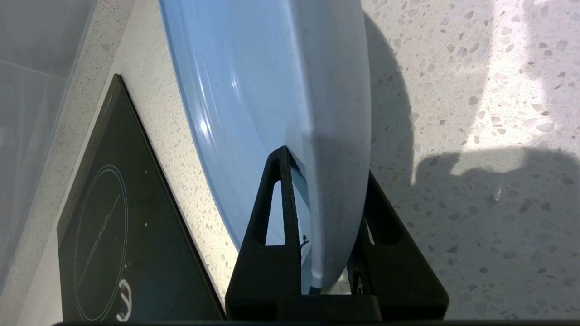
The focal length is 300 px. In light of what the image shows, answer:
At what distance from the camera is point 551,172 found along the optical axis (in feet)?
0.344

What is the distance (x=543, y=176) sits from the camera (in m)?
0.106

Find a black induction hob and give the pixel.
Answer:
[113,226]

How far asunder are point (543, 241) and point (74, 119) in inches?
26.79

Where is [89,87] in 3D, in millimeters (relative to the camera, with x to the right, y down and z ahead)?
(-360, -140, 526)

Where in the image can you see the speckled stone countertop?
[476,91]

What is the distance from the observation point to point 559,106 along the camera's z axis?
0.348 feet

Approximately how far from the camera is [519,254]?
106 millimetres

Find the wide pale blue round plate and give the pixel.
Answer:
(272, 91)

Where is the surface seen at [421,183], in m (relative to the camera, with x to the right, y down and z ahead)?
(0.059, 0.008, 0.133)

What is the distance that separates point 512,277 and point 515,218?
2.1 cm

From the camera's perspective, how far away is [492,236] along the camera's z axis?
0.113 m

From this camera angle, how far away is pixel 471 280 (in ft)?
0.376

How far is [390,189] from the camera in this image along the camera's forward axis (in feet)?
0.463

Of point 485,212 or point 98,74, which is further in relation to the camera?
point 98,74

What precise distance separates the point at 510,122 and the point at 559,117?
0.55 inches

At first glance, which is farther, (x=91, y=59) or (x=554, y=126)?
(x=91, y=59)

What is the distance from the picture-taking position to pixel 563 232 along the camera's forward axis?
100 mm

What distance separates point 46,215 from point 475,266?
0.829 m

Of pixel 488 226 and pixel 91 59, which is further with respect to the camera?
pixel 91 59
